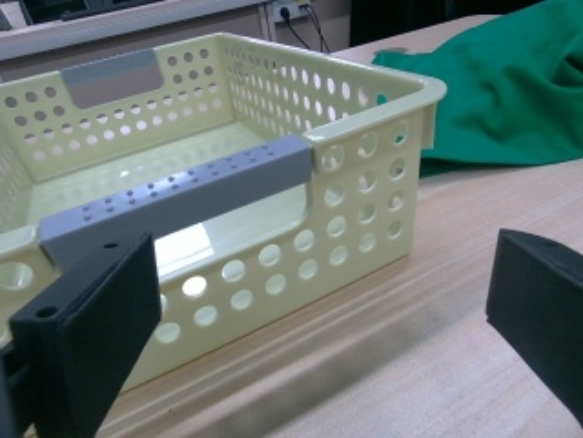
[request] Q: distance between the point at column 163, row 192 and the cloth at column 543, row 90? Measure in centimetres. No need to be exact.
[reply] 26 centimetres
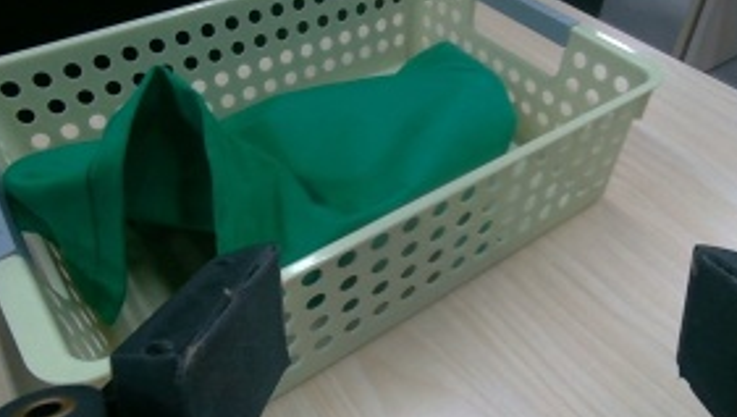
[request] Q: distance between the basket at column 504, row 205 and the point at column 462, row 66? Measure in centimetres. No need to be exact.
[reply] 12 centimetres
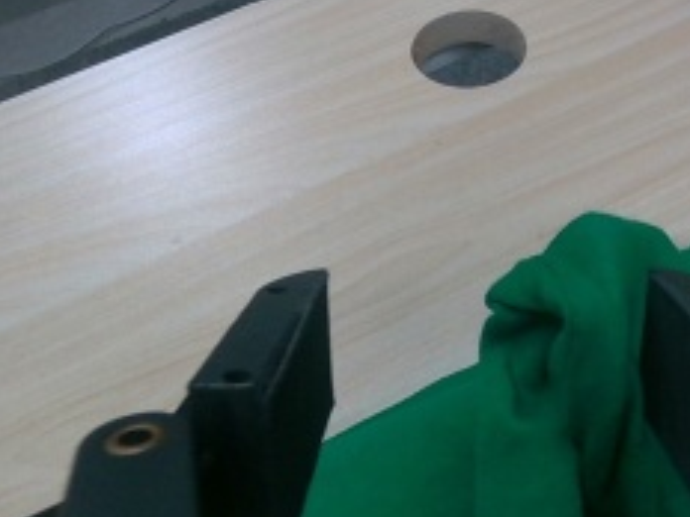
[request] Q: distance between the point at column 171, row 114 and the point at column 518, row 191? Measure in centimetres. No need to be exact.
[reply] 15 centimetres
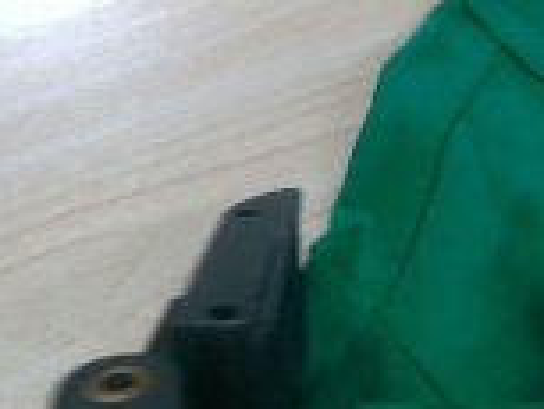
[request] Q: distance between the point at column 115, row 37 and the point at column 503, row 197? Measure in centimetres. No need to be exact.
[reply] 8 centimetres
